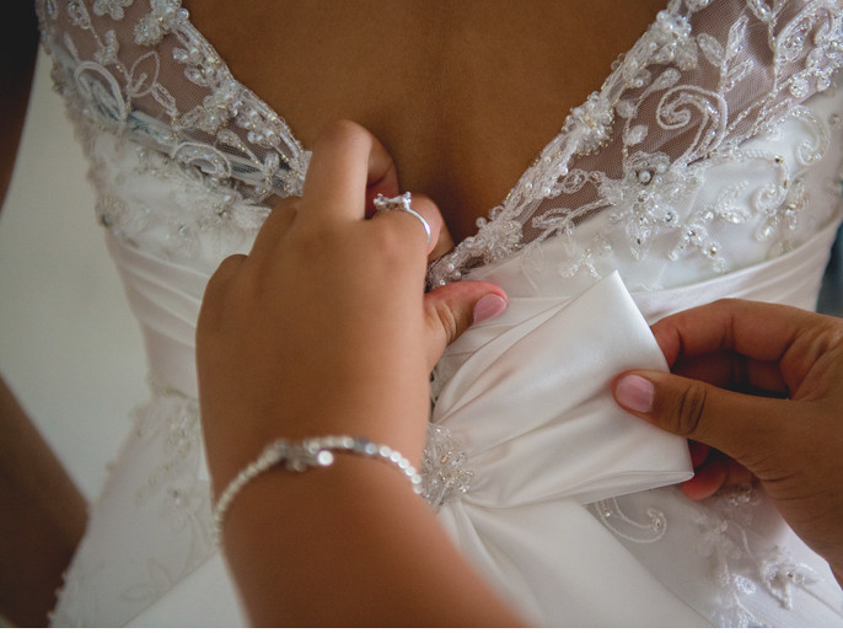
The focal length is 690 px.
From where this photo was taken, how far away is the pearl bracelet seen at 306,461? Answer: About 22 centimetres
